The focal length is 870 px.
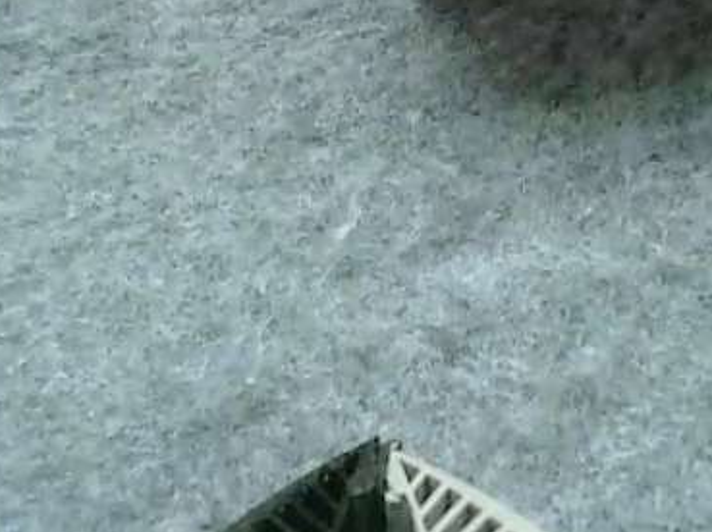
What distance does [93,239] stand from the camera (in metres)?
0.173

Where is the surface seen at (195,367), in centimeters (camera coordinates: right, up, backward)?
(-2.9, -1.9, -16.2)

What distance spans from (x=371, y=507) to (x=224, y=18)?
112 millimetres

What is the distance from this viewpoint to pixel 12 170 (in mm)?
181

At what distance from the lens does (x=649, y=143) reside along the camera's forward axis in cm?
16.4

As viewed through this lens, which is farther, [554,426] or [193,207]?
[193,207]

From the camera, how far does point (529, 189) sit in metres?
0.165

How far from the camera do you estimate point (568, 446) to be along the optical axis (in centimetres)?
14.8

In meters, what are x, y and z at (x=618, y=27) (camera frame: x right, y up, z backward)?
(0.052, 0.047, -0.174)

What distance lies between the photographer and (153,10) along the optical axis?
189 millimetres

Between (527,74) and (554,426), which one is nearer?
(554,426)

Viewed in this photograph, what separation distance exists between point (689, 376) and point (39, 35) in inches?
5.76

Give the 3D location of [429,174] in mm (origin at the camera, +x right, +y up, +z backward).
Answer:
(14, 18, -168)

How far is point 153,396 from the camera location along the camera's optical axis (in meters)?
0.161

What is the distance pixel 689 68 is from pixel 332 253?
0.257 feet

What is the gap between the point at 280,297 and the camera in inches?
6.46

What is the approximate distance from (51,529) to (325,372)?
0.055m

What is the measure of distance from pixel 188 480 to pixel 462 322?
5.6cm

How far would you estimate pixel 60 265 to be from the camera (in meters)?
0.172

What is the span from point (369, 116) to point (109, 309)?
62mm

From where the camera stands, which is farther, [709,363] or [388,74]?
[388,74]
